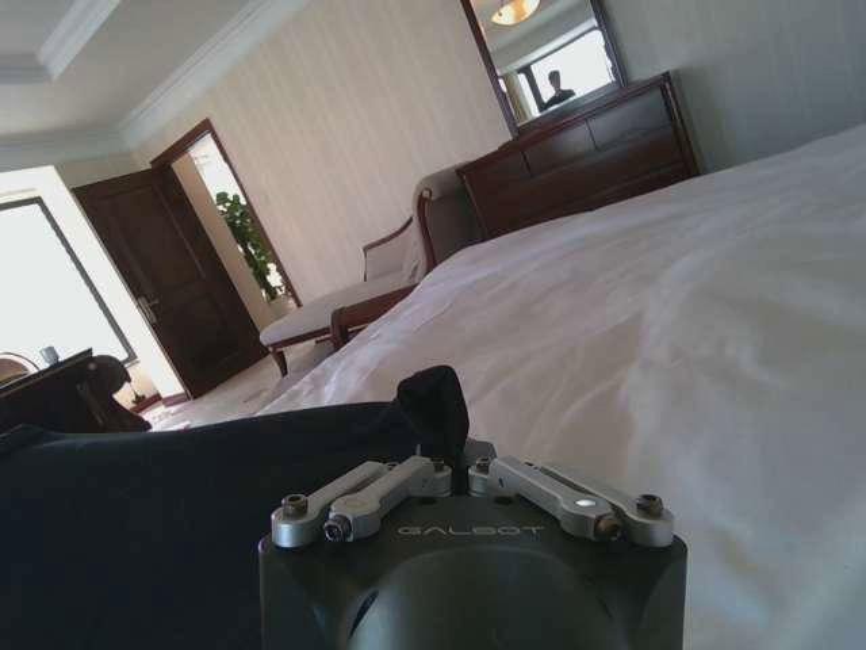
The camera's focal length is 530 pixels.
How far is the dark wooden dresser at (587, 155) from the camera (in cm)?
262.0
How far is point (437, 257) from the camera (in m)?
3.020
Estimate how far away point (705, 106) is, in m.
2.726
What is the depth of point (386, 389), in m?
0.678
